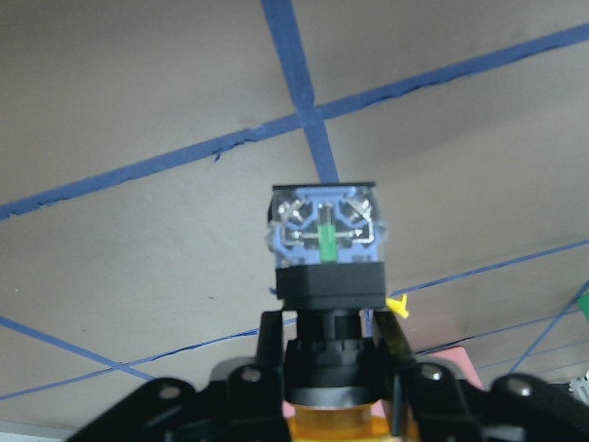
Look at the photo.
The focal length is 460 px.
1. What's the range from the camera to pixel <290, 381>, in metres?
About 0.131m
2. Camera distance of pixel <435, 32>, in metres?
About 0.178m
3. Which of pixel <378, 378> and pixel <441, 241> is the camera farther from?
Pixel <441, 241>
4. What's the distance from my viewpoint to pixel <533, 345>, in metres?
About 0.700m
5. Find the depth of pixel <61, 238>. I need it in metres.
About 0.243m
